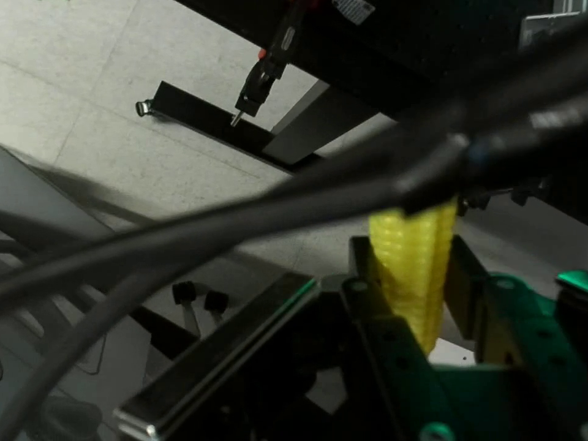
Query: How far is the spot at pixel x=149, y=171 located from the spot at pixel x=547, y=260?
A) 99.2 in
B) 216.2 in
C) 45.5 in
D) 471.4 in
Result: C
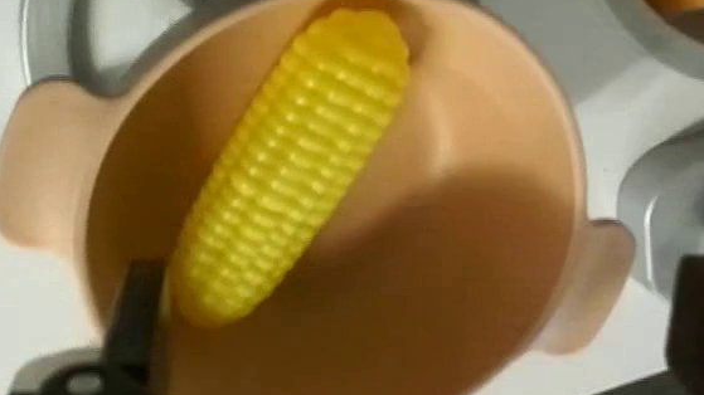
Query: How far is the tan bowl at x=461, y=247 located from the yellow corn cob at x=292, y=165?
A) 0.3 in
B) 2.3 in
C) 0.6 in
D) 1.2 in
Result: B
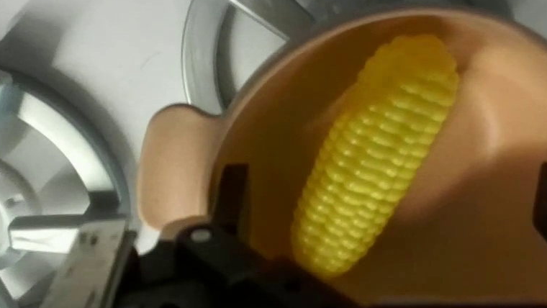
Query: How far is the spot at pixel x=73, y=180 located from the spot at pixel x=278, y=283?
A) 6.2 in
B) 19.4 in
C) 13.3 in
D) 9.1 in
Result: A
